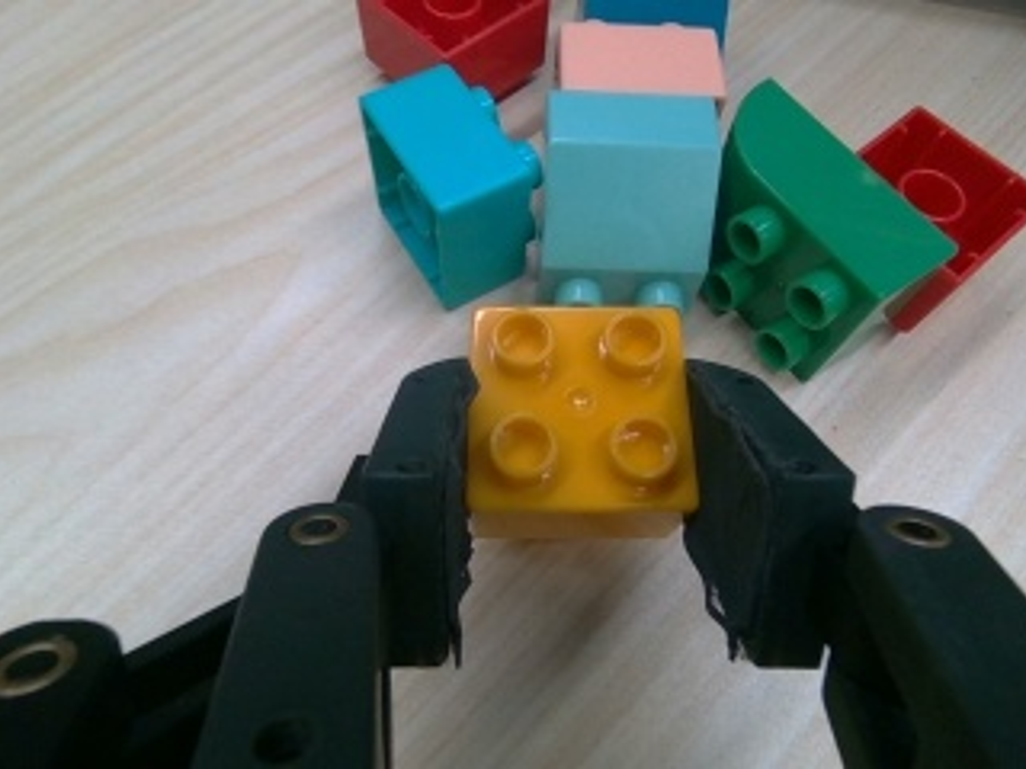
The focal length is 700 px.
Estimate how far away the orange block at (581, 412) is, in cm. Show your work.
Physical size ≈ 3.1 cm
Edge pixels: (581, 309), (581, 536)
Apparent size = 536 - 309 = 227 px
Distance = focal length · physical size / apparent size = 700 · 3.1 / 227 = 9.6 cm
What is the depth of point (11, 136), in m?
0.163
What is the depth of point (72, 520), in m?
0.125
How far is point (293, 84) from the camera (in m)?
0.173
